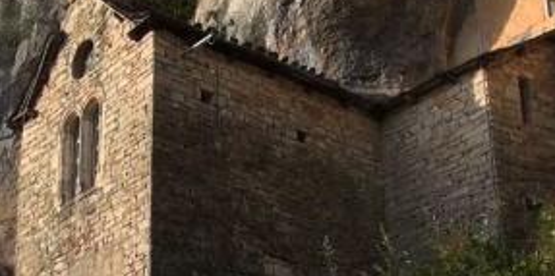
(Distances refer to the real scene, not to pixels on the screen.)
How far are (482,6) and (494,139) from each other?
451 cm

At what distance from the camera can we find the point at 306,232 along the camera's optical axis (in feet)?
52.6

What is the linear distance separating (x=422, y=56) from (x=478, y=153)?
3648 millimetres

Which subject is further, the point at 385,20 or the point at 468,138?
the point at 385,20

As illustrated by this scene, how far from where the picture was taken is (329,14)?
1984cm

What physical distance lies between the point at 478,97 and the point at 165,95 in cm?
458

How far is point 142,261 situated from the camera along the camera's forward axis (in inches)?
561

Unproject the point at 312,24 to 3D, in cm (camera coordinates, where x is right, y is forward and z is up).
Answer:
(59, 1986, 192)

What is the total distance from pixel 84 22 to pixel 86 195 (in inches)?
115

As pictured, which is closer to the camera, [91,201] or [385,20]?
[91,201]

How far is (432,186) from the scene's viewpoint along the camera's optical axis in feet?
55.9

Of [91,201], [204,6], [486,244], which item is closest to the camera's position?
[486,244]

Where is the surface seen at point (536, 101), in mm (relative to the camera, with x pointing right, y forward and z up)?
(3786, 17218, 536)

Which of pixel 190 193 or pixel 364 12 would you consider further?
pixel 364 12

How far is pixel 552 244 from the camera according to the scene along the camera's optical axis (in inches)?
472

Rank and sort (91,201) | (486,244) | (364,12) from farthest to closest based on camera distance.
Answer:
(364,12), (91,201), (486,244)

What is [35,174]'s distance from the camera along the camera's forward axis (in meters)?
17.3

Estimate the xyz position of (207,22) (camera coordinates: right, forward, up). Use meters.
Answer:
(-1.34, 22.73, 2.24)

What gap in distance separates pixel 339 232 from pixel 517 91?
3358 mm

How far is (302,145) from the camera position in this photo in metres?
16.7

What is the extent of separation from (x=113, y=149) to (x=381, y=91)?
5403 mm

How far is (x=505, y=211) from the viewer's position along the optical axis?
16.1 metres

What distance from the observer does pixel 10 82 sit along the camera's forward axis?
24957 mm
